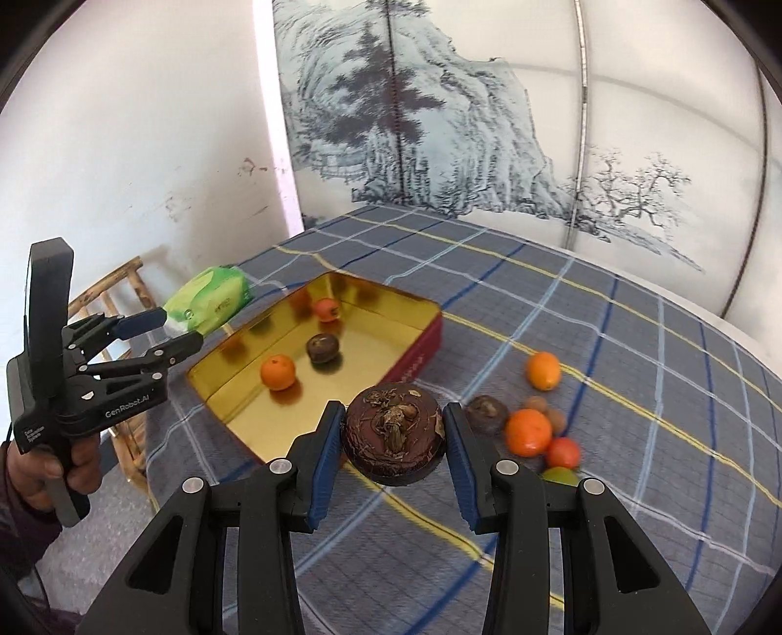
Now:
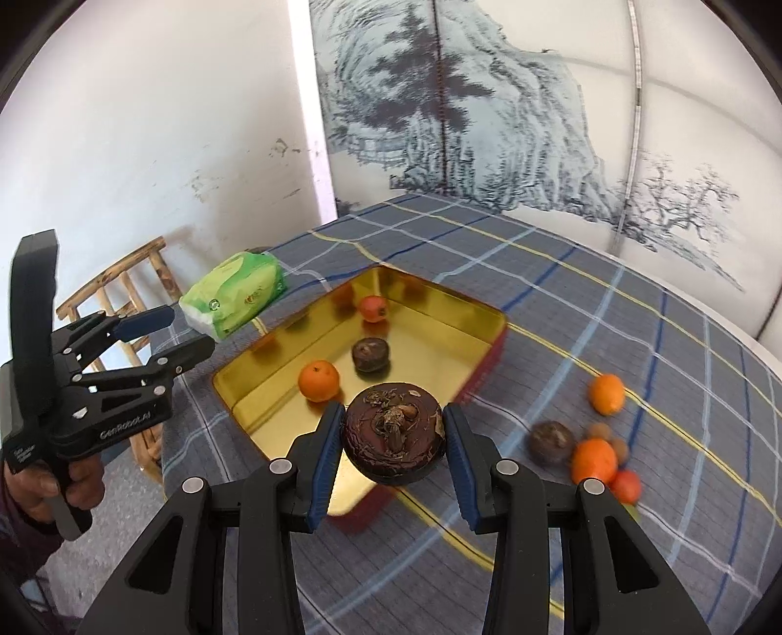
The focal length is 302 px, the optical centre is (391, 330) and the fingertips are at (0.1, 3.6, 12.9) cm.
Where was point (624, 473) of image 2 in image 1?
[561, 440]
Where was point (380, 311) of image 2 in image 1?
[331, 311]
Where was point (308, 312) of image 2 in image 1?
[269, 315]
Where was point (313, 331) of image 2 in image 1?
[275, 333]
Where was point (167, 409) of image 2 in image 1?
[163, 393]
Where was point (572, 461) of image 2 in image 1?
[506, 430]
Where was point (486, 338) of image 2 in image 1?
[422, 328]
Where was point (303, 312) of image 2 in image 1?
[264, 315]
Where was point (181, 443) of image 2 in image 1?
[162, 436]
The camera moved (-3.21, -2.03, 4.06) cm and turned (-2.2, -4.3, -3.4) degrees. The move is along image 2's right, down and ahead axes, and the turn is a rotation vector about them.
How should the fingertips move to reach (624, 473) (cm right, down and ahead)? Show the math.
In image 1: (561, 440)
Lens distortion: too large to triangulate
Estimated depth ≈ 16.3 cm
Right of the camera ≈ 18.3 cm
Down from the camera ≈ 11.2 cm
Offset = (right, down, depth) − fingertips = (18.3, 11.2, 16.3) − (0.1, 3.6, 12.9) = (18.2, 7.6, 3.4) cm
Would the fingertips close on that exact spot? no
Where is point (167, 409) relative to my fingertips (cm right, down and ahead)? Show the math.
In image 1: (163, 393)
Lens distortion: too large to triangulate
Estimated depth ≈ 12.5 cm
Right of the camera ≈ -12.1 cm
Down from the camera ≈ 4.3 cm
Offset = (right, down, depth) − fingertips = (-12.1, 4.3, 12.5) − (0.1, 3.6, 12.9) = (-12.2, 0.7, -0.4) cm
Would the fingertips close on that exact spot? no
